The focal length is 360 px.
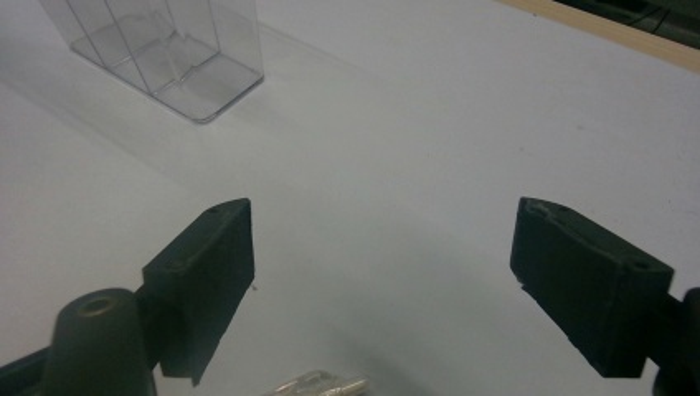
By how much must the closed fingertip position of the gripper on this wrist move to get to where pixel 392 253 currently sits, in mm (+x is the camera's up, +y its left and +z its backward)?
(-20, -12, -60)

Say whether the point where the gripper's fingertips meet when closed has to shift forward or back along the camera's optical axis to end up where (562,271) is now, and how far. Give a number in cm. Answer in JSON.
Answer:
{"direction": "back", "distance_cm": 3.4}

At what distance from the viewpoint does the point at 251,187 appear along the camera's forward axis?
0.618 feet

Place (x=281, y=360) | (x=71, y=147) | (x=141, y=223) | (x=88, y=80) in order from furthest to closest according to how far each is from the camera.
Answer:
(x=88, y=80) > (x=71, y=147) > (x=141, y=223) > (x=281, y=360)

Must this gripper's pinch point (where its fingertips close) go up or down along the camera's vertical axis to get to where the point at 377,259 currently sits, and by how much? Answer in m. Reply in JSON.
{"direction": "down", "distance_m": 0.023}

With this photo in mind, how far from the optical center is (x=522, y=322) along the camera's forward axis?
0.158 metres

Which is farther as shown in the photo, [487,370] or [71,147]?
[71,147]

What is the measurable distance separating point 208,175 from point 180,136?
0.035 meters

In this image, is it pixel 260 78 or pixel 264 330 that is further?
pixel 260 78

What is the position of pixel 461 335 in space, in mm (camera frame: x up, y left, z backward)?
(-59, -48, -153)

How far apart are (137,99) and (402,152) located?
0.538 feet

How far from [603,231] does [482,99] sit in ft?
0.607

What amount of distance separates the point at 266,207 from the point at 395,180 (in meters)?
0.070

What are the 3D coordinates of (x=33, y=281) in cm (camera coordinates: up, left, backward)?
(-3.6, 13.5, -15.2)

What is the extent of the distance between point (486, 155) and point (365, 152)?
72 mm

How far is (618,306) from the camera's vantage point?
0.065m

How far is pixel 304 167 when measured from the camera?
0.650ft

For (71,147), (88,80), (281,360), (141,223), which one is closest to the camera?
(281,360)

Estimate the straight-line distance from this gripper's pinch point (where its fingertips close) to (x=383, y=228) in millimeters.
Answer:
69

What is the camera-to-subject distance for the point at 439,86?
24.7 centimetres

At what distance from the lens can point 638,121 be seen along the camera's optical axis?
0.795ft

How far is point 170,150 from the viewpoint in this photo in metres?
0.198

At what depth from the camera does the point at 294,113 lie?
22.2cm

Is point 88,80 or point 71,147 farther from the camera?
point 88,80

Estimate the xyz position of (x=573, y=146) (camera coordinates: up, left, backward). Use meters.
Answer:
(0.032, -0.141, -0.224)

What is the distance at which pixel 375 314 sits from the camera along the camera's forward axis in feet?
0.510

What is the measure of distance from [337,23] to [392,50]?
0.168 feet
